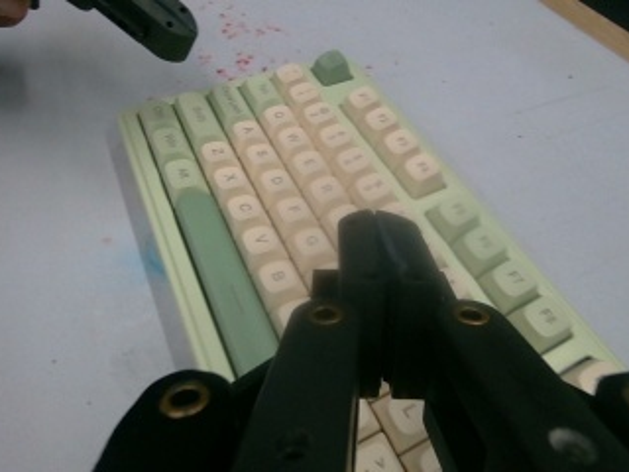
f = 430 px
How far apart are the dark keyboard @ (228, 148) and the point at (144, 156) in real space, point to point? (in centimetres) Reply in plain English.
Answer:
I don't see the dark keyboard anywhere in the frame.
From where this photo was taken, how far away is the keyboard @ (248, 185)? (in centimetres) Reply in plain English.
Answer:
The camera is separated from the keyboard @ (248, 185) by 19.9 cm.
Give the depth of the point at (400, 246) relative to the camera. (in centimetres) Reply in plain English.
Answer:
The point at (400, 246) appears at a camera distance of 9.0 cm.
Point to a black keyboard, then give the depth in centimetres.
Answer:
I'd need a view that shows the black keyboard, and this one doesn't.
What's the distance between the point at (604, 223) and the point at (476, 83)? (in centimetres) Reply in plain English.
Answer:
The direct distance between the point at (604, 223) and the point at (476, 83) works out to 14.0 cm.
